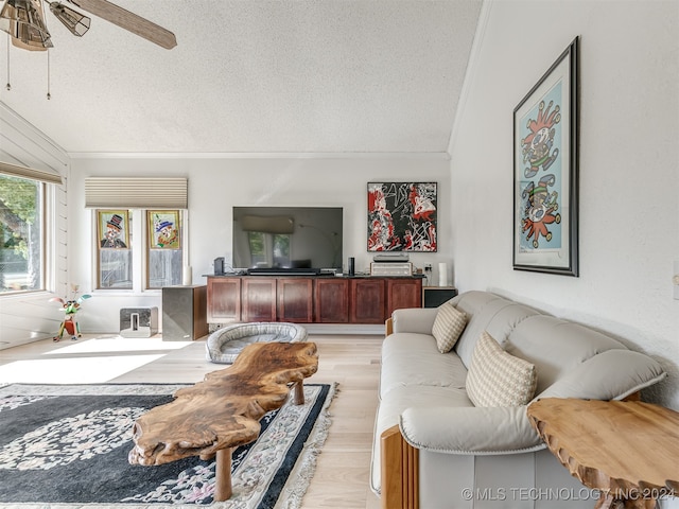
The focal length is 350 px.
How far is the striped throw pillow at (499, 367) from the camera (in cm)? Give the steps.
Endpoints: (486, 332), (486, 407)
Real span ≈ 30.4 cm
Span in the image = 407 − 332 = 75 px
Distance from the camera = focal length × real span ÷ span in the image = 350 × 30.4 ÷ 75 = 141.9 cm
